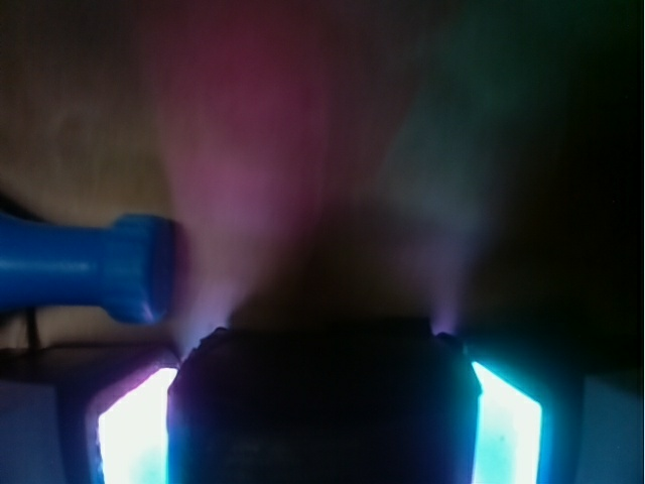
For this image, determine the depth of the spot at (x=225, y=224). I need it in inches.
3.4 inches.

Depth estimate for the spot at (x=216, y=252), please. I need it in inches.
3.4 inches.

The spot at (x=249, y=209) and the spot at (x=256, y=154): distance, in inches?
0.5 inches.

